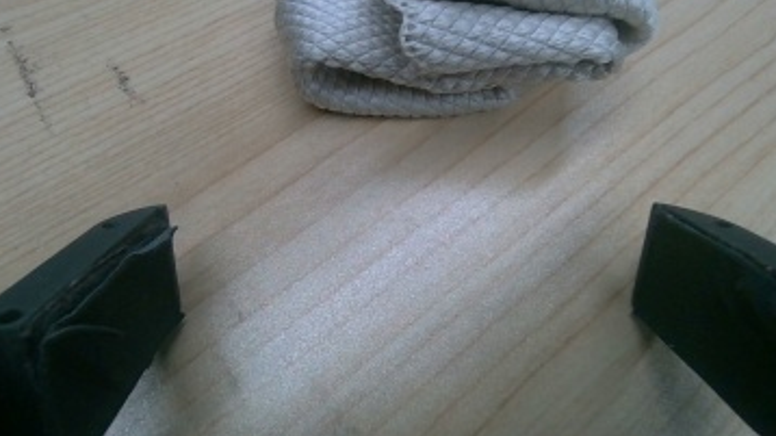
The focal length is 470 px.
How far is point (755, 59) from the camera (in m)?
0.12
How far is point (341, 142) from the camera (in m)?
0.12
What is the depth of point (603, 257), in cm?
10.2
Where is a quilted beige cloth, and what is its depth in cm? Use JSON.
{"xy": [428, 20], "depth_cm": 9.4}
